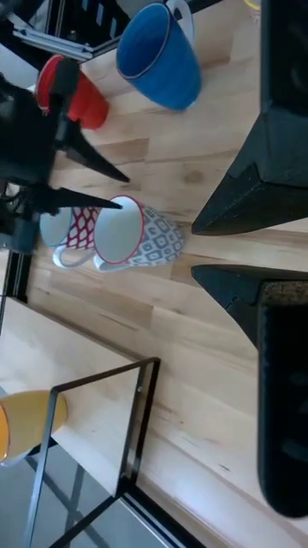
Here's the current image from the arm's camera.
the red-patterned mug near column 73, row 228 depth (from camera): 40 cm.
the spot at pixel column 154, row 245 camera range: 34 cm.
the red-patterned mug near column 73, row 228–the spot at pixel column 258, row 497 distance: 41 cm.
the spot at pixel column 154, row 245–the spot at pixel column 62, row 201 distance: 12 cm.
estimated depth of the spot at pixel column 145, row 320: 43 cm.
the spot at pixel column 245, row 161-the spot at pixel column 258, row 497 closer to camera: The spot at pixel column 245, row 161.
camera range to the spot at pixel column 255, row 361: 33 cm.
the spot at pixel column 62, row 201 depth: 27 cm.
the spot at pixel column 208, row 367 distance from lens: 36 cm.
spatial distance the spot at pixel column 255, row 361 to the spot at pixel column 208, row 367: 6 cm.
